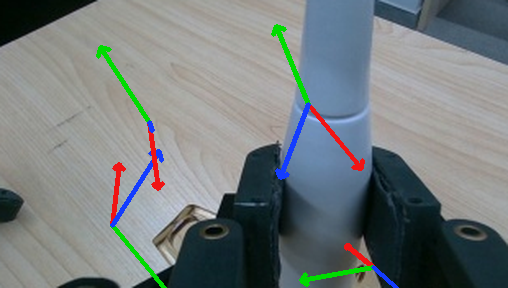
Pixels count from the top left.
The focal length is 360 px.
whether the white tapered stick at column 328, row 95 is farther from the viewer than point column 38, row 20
No

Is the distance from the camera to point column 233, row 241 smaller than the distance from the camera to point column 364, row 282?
Yes

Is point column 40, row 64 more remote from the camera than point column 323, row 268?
Yes

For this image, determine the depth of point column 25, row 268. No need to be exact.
226mm

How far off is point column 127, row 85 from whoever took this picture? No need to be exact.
328mm

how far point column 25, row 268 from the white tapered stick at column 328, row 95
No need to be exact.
231mm

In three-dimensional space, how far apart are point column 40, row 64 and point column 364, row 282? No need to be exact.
348mm

